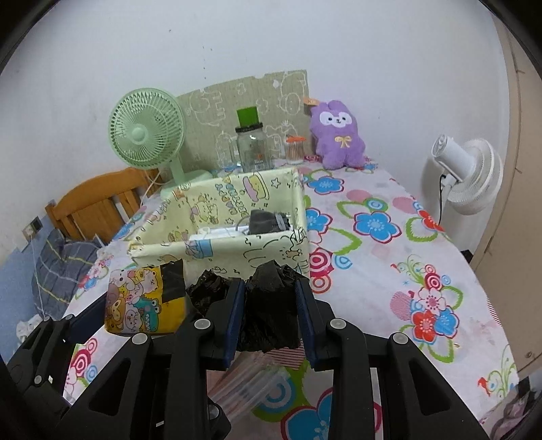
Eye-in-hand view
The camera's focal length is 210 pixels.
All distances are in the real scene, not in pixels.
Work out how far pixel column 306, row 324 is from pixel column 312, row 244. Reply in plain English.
The direct distance between pixel column 306, row 324 and pixel column 312, row 244 works out to 226 mm.
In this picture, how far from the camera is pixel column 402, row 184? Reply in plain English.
The camera depth at pixel column 402, row 184 is 677 mm.
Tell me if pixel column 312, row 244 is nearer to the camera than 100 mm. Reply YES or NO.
NO
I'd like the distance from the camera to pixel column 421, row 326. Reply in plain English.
Relative to the camera, pixel column 421, row 326 sits at a depth of 162 mm.
